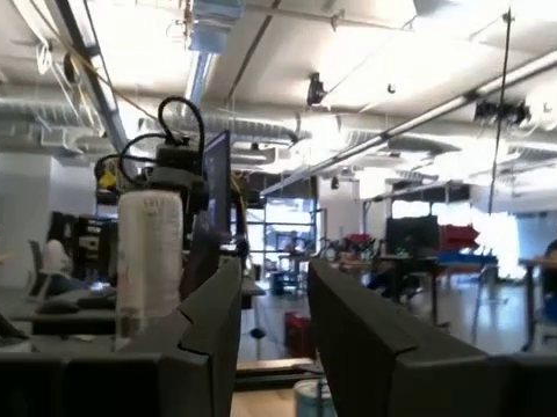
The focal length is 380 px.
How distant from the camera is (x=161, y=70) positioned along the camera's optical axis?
11.575 ft

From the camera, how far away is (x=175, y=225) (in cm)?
31.0

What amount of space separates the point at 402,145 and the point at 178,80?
3003 mm

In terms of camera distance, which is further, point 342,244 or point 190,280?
point 342,244

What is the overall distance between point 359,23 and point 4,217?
4.93 m

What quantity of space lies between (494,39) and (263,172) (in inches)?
129.27

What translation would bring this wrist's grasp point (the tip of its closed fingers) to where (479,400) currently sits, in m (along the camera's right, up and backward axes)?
(0.022, -0.002, 0.067)

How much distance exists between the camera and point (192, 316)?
70mm

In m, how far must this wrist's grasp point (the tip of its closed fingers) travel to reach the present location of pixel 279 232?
5.51

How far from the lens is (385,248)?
484.7 centimetres

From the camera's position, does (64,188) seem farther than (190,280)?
Yes

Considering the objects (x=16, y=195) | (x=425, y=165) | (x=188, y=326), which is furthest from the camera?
(x=425, y=165)

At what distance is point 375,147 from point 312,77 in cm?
152.6

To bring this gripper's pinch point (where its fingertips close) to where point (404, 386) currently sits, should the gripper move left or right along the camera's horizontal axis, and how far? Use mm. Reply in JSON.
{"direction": "right", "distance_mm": 19}

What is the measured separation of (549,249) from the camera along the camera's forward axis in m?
3.94

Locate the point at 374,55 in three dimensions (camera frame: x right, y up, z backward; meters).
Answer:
(0.873, 1.415, -3.564)

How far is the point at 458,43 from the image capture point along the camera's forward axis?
3.43 metres

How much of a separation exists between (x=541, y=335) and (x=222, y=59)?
13.910 feet

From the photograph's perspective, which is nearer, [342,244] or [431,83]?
[431,83]

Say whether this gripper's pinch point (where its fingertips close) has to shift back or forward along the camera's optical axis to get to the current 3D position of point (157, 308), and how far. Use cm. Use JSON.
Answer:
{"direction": "forward", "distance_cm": 18.1}

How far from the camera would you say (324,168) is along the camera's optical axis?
5.63 meters

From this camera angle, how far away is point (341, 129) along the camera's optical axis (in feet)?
15.48

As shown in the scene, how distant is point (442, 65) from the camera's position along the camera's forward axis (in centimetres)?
375.9

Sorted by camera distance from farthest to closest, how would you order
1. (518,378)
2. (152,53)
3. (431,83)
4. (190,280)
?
(431,83) > (152,53) > (190,280) > (518,378)

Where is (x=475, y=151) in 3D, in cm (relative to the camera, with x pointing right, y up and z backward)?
(264.3, 77.5, -534.2)

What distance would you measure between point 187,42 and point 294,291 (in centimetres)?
372.2

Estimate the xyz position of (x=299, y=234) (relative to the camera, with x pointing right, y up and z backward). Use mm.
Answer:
(302, -385, -5607)
